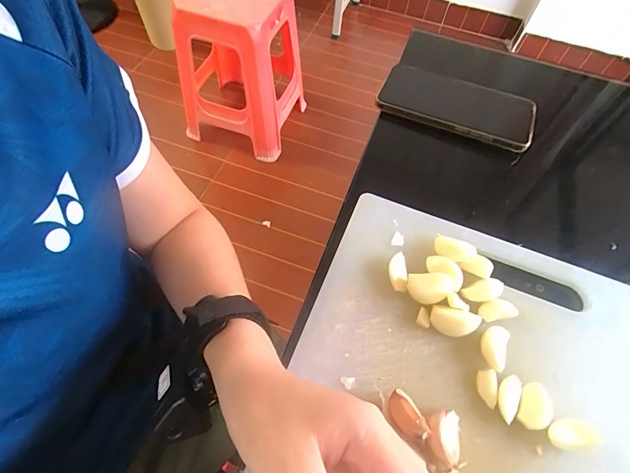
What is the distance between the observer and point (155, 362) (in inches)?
13.97

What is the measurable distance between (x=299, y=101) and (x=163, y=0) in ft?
2.573

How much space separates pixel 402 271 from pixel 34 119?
9.60 inches

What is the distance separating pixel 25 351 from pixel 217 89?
152.5 centimetres

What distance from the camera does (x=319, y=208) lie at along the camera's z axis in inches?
49.53

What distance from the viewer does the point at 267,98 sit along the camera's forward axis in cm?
116.3

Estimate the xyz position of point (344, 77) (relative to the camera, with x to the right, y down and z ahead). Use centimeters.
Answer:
(13.6, -73.2, 165.2)

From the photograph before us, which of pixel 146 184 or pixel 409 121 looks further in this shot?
pixel 409 121

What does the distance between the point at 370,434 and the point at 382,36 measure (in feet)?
6.713

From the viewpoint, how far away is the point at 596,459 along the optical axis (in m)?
0.223

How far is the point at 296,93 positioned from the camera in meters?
1.389

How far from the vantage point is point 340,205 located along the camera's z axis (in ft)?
4.141

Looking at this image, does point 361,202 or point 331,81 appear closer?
point 361,202

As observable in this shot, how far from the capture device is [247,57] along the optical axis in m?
1.037

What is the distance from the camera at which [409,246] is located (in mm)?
293

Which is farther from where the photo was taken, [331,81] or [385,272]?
[331,81]

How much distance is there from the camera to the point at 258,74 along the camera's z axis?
1.081m

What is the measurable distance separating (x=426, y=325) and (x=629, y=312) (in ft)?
0.535

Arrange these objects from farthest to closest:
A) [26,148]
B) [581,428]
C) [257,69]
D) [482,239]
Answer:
[257,69] > [482,239] > [581,428] > [26,148]

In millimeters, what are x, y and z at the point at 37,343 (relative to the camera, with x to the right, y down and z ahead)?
(-158, 61, 204)

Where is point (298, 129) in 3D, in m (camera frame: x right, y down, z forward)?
(-0.065, -0.432, 1.444)

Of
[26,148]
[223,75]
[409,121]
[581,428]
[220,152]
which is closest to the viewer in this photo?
[26,148]
